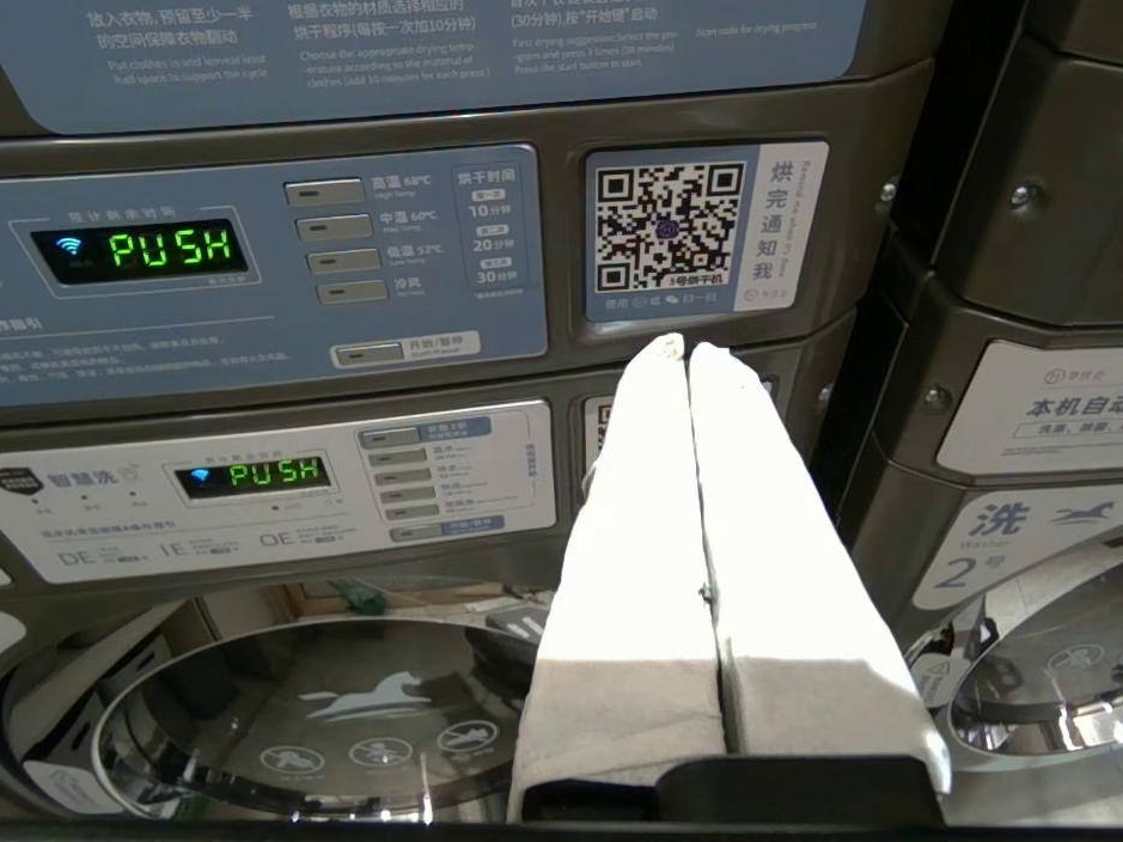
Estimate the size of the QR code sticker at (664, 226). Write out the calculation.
Physical size ~ 6.2 cm
Opposite edges: (596, 230), (736, 223)
Apparent size = sqrt((736 - 596)**2 + (230 - 223)**2) = 140 px
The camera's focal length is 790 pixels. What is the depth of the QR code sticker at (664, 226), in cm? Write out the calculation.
Depth = focal length * physical size / apparent size = 790 * 6.2 / 140 = 35.0 cm
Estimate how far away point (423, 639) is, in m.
0.591
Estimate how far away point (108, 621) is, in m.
0.495
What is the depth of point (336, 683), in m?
0.614
